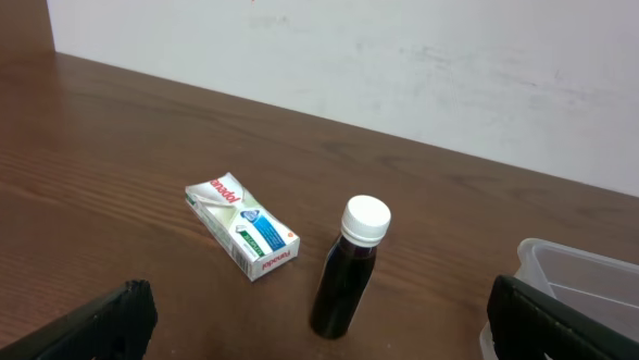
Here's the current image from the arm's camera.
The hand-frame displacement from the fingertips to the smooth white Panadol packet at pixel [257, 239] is 1.8 inches to the left, 4.3 inches down and 6.7 inches forward.
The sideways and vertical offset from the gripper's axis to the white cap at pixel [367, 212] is 1.4 inches to the right and 2.0 inches down.
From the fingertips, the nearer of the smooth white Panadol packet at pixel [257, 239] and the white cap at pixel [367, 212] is the white cap.
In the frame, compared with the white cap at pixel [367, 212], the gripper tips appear lower.
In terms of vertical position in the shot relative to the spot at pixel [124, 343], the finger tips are further up.
